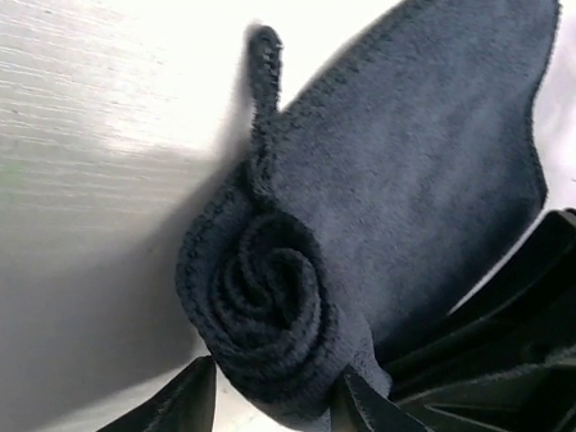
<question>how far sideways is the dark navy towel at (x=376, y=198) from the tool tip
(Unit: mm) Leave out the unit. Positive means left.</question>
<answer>-33</answer>
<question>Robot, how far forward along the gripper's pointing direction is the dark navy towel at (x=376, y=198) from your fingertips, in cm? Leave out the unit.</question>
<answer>4.5</answer>
